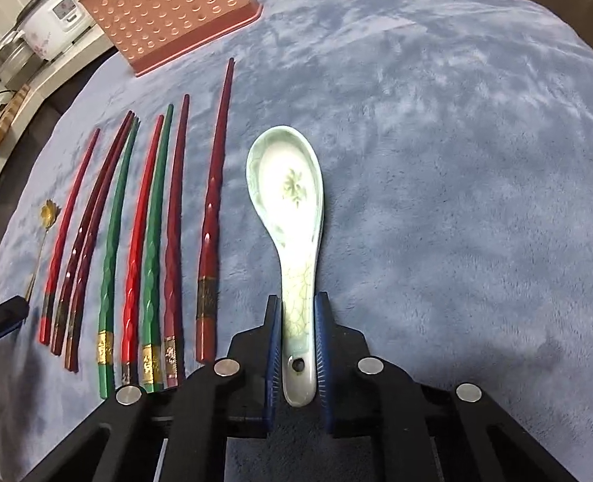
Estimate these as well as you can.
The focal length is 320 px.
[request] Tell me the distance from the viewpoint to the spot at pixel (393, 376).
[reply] 7.2 cm from the camera.
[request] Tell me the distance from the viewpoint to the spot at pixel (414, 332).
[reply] 10.7 cm from the camera.
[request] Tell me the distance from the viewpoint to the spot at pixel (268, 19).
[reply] 26.8 cm from the camera.
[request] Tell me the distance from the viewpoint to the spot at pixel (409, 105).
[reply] 15.2 cm from the camera.
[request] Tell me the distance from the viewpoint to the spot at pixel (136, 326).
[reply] 15.1 cm from the camera.
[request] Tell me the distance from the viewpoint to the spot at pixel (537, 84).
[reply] 12.7 cm from the camera.
